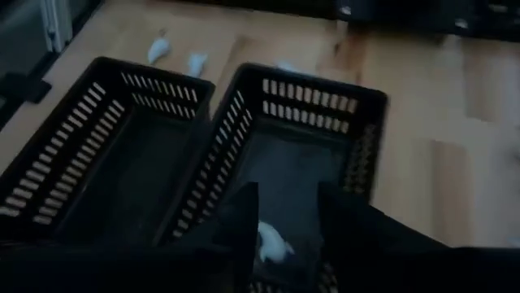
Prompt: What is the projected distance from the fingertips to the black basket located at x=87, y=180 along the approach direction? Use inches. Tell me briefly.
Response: Close to 4.2in.

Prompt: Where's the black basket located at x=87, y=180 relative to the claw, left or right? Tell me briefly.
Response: Should be left.

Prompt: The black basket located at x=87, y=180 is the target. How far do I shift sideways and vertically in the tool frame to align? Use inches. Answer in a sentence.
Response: Go 6.3in left and 2.0in down.

